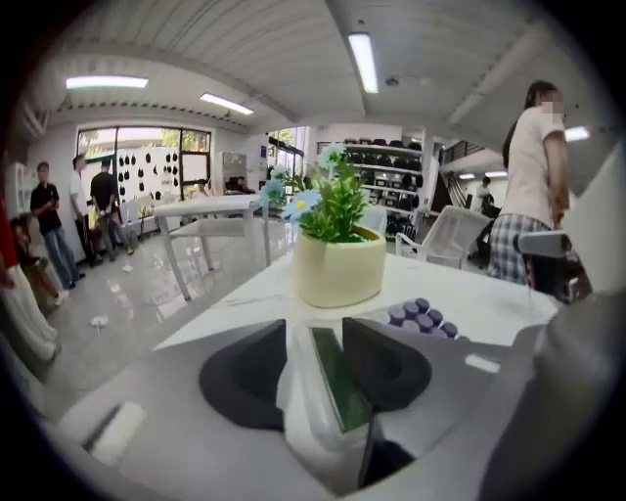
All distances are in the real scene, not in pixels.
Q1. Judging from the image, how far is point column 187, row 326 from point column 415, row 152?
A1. 3.79 metres.

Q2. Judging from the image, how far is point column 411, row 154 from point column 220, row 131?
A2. 5.15 metres.

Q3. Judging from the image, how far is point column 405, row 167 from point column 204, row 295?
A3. 3.93 metres.

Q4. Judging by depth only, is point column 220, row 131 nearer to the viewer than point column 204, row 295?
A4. No.

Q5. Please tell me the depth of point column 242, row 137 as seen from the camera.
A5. 3.93 metres.

